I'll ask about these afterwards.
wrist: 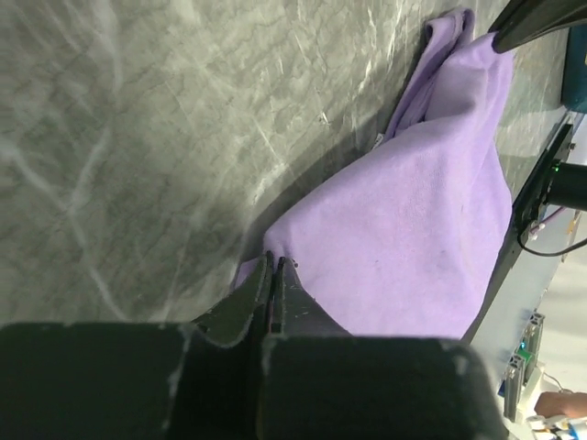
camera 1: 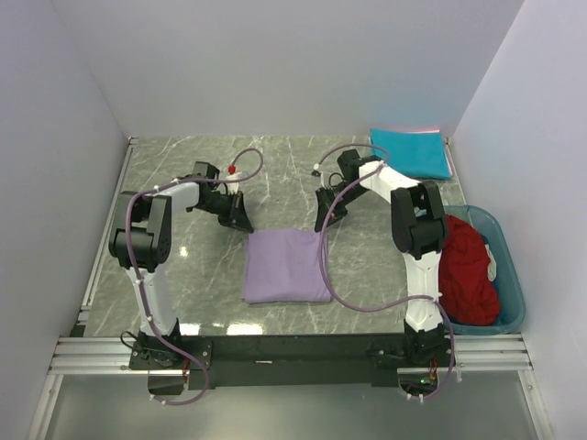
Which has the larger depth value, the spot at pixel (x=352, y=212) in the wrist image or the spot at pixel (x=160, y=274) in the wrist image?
the spot at pixel (x=352, y=212) in the wrist image
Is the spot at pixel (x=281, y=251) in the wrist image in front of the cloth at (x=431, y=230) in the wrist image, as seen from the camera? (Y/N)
Y
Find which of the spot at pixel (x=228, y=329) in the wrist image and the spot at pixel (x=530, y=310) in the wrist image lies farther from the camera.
the spot at pixel (x=530, y=310) in the wrist image
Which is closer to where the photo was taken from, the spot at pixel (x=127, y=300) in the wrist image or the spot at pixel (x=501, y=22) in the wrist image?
the spot at pixel (x=127, y=300) in the wrist image
